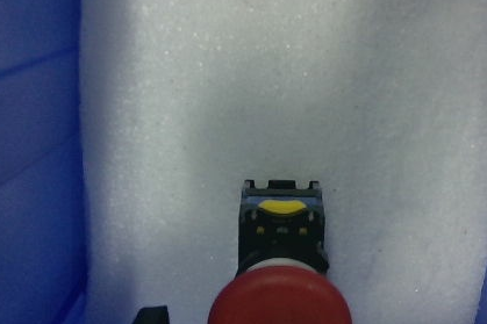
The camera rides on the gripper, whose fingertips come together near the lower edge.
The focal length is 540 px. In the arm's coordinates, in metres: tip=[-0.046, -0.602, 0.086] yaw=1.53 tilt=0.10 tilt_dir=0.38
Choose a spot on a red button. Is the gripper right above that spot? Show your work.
Red button: at (279, 321)
Going straight down, the gripper lands at: (328, 319)
Offset right in the picture ~ -0.015 m
Offset up in the picture ~ 0.012 m
Picture right, in the arm's axes = (cos(yaw), sin(yaw)) = (cos(1.53), sin(1.53)) = (0.041, 0.999)
Picture up, in the arm's axes = (-sin(yaw), cos(yaw)) = (-0.999, 0.041)
Move = offset right * picture right + offset up * picture up = -0.015 * (0.041, 0.999) + 0.012 * (-0.999, 0.041) = (-0.013, -0.014) m
Goal = tip + move = (-0.046, -0.602) + (-0.013, -0.014) = (-0.059, -0.616) m
Length of the move = sqrt((-0.013)**2 + (-0.014)**2) = 0.019 m
Lined up (within 0.02 m)? 0.019 < 0.02, so yes
